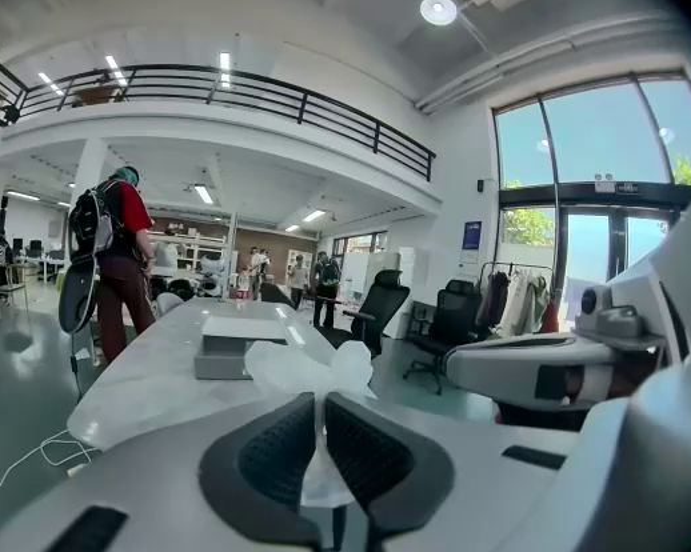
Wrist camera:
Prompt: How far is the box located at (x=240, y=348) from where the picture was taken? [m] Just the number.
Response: 0.50

